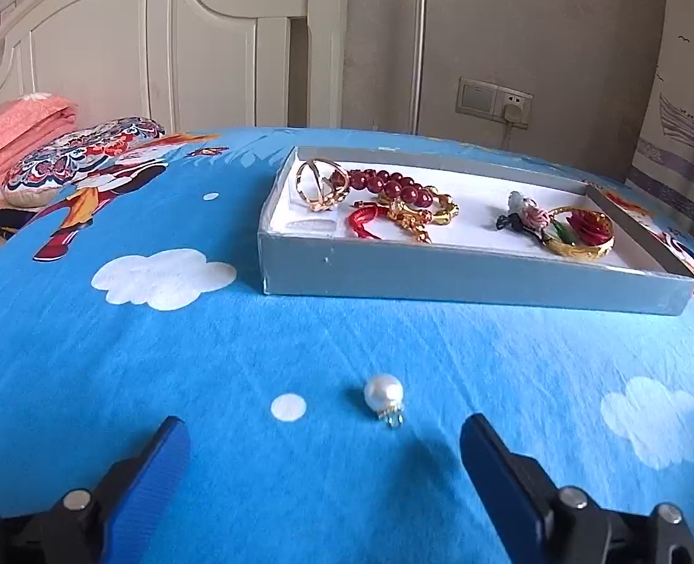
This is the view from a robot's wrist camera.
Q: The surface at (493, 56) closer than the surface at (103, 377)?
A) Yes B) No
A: B)
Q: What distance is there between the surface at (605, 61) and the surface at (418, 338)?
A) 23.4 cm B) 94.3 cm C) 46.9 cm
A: B)
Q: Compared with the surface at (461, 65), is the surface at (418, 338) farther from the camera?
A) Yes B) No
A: B)
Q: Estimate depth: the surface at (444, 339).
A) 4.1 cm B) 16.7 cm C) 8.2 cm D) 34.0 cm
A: B)
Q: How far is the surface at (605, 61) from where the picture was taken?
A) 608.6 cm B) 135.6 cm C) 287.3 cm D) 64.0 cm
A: D)
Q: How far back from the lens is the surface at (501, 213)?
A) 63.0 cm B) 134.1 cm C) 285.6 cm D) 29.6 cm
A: D)
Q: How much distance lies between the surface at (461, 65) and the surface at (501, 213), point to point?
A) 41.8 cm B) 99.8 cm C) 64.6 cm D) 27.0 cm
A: C)
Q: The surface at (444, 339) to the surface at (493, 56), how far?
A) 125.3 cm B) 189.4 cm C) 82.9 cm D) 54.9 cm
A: C)
